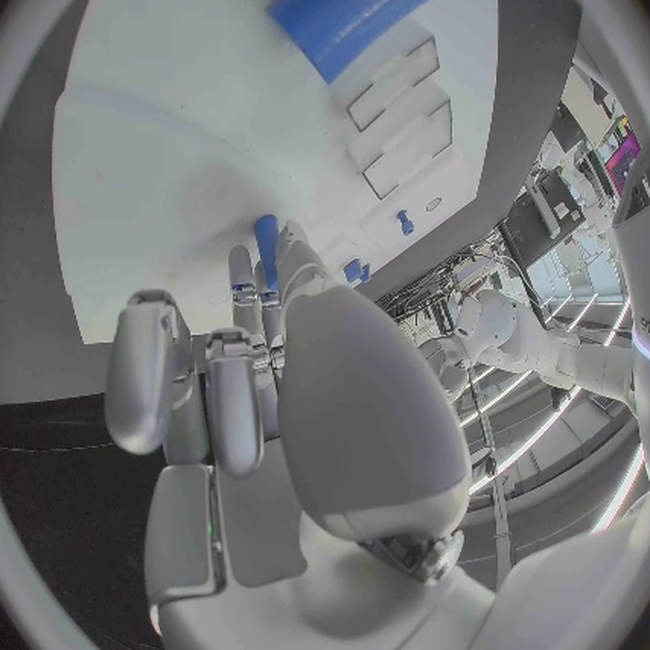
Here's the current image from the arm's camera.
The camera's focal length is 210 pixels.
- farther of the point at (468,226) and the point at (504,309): The point at (468,226)
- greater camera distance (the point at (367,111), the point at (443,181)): The point at (443,181)
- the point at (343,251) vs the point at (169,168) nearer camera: The point at (169,168)
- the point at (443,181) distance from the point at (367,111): 15 cm
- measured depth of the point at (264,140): 9 cm
